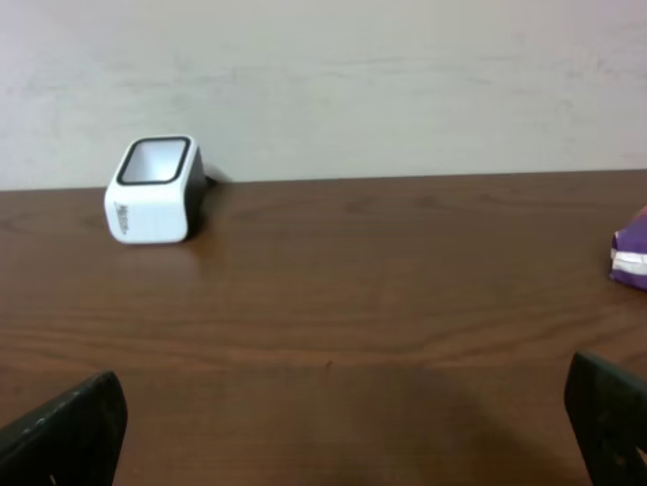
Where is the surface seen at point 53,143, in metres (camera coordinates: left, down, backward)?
(0.364, -0.134, -0.594)

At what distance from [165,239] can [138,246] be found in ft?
0.139

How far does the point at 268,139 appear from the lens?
1.886 feet

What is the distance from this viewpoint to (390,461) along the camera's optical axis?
0.849 feet

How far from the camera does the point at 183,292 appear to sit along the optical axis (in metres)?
0.416

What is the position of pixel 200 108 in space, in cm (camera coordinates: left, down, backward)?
(15.6, -17.0, -55.7)

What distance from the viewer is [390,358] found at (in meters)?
0.328

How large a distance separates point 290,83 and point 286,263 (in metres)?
0.234

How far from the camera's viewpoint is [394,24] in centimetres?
49.5

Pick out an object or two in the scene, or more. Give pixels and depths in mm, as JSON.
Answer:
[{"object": "pale wall", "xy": [448, 68], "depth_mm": 518}, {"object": "scanner", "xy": [155, 188], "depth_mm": 453}]

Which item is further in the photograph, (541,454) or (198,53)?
(198,53)

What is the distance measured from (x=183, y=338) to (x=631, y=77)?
582 mm

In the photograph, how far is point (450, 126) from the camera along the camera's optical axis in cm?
55.6

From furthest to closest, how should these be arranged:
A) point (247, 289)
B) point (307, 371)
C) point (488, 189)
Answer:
point (488, 189)
point (247, 289)
point (307, 371)

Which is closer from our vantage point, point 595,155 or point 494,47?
point 494,47

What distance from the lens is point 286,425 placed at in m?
0.284

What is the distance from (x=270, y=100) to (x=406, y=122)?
17.4cm

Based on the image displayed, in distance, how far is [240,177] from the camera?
1.993 ft
